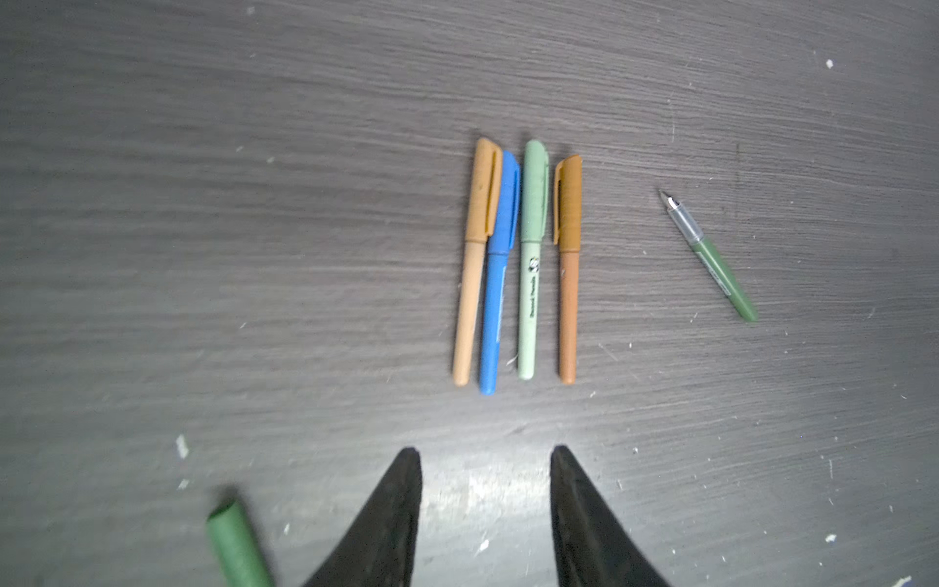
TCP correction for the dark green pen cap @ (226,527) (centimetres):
12.7 left, 9.0 down
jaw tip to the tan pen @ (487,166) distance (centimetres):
15.1
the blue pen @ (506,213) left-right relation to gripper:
right
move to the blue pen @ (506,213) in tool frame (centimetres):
1.8 right, 3.3 up, 13.3 forward
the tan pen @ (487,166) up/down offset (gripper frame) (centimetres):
5.7 up
